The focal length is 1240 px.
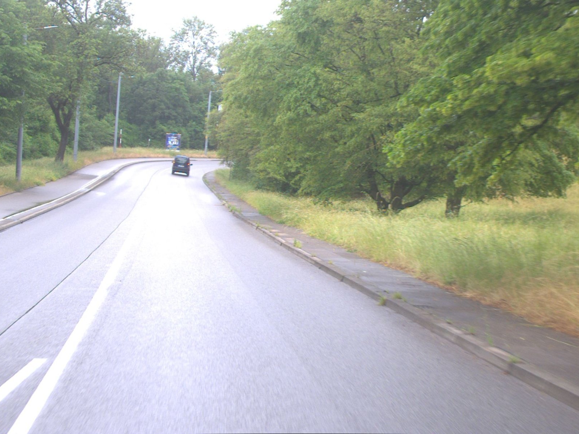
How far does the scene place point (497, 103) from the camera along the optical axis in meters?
14.9

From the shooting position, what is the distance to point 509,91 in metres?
15.0

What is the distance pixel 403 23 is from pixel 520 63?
29196mm

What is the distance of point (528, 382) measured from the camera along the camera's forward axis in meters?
10.1

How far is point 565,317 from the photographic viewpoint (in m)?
13.5

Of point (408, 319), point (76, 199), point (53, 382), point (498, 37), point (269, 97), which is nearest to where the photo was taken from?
point (53, 382)

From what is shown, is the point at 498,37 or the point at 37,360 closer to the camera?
the point at 37,360

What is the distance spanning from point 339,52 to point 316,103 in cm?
236

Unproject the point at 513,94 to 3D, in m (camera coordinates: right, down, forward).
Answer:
(2.71, -1.47, 14.99)

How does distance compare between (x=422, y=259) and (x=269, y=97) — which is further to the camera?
(x=269, y=97)

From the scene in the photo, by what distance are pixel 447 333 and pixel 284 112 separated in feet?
117

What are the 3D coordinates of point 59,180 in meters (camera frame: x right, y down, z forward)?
(-14.02, -2.21, 75.64)

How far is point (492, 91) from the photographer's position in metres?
14.8

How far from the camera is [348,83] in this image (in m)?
44.4

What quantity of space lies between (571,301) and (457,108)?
2889 mm

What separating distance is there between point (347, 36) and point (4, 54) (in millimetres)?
22310

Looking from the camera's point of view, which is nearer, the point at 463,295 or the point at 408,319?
the point at 408,319

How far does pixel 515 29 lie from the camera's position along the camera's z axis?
16.0m

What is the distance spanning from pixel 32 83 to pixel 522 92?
1869 inches

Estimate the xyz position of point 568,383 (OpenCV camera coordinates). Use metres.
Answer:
(2.11, 1.26, 9.38)

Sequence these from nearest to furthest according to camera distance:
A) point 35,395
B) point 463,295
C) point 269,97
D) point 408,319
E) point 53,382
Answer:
point 35,395 → point 53,382 → point 408,319 → point 463,295 → point 269,97

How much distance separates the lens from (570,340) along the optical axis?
12547 mm

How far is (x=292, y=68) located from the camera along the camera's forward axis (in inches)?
1889
